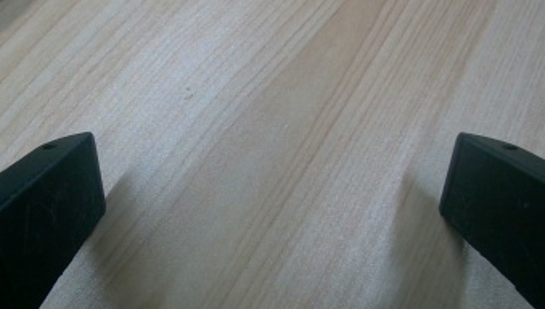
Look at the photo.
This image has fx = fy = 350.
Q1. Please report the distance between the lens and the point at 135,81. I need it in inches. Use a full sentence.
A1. The point at 135,81 lies at roughly 4 in from the camera.

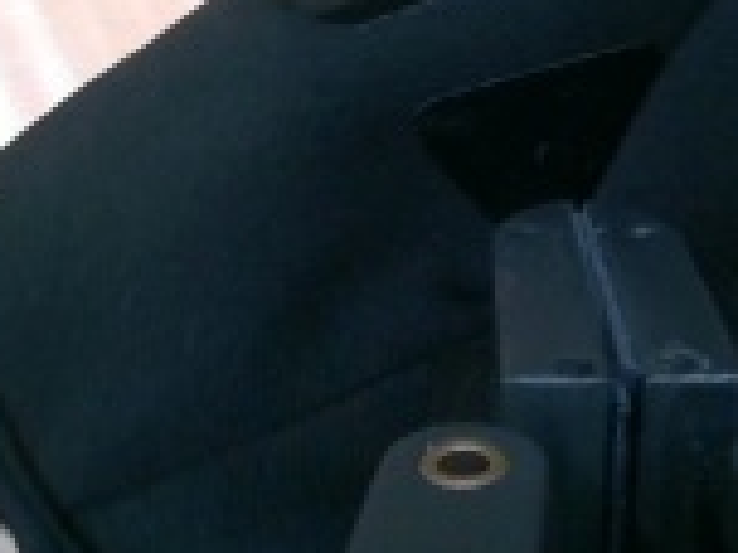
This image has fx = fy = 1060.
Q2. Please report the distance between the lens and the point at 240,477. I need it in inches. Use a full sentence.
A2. The point at 240,477 lies at roughly 4 in from the camera.

